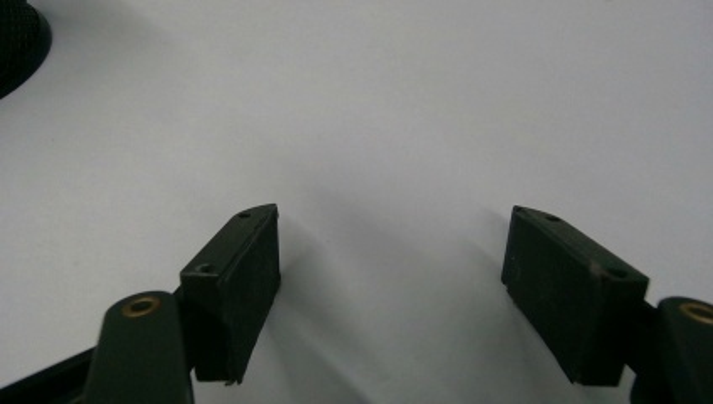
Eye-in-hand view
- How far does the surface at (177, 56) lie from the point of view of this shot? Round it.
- 0.15 m
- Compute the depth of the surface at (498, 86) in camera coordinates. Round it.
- 0.14 m
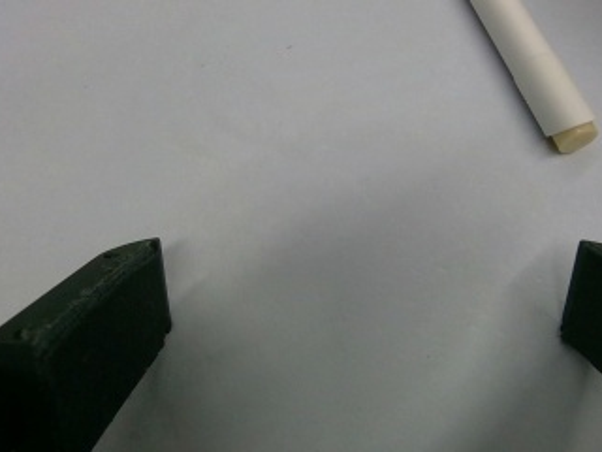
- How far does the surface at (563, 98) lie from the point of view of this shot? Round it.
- 0.11 m
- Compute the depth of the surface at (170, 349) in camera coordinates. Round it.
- 0.10 m
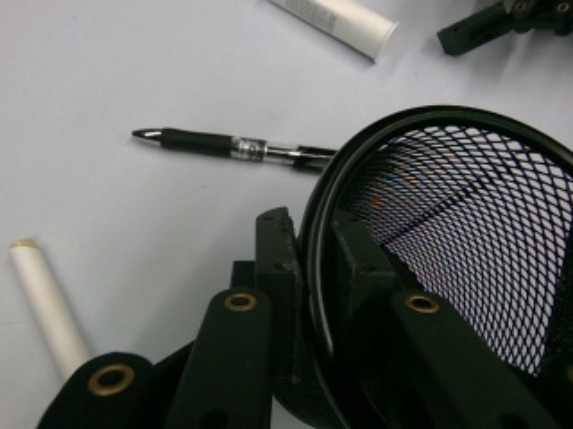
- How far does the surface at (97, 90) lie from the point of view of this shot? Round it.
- 0.22 m
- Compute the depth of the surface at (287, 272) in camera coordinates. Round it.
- 0.08 m
